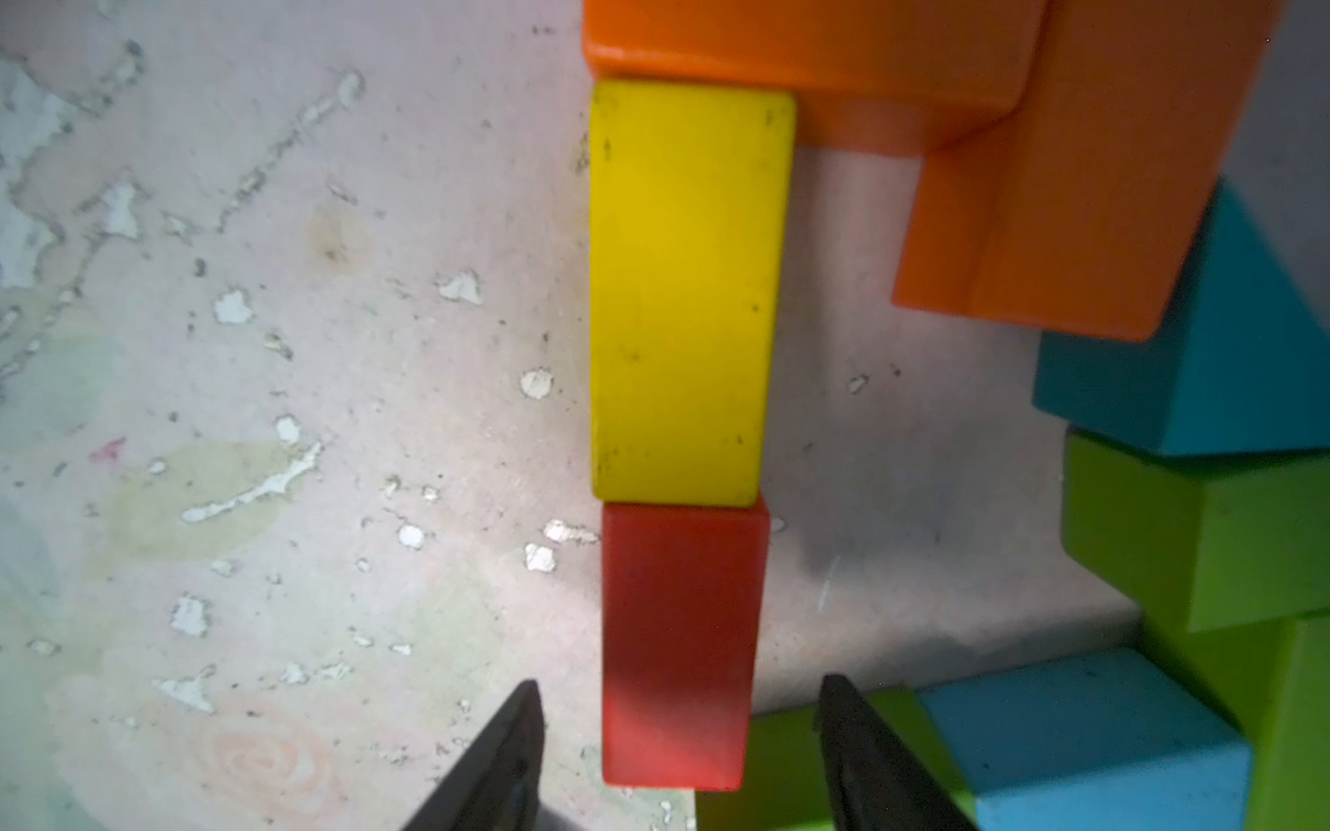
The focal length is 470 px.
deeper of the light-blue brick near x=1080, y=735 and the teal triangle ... The light-blue brick
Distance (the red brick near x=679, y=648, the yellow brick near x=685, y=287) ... 6.0 cm
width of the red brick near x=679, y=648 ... 2.9 cm
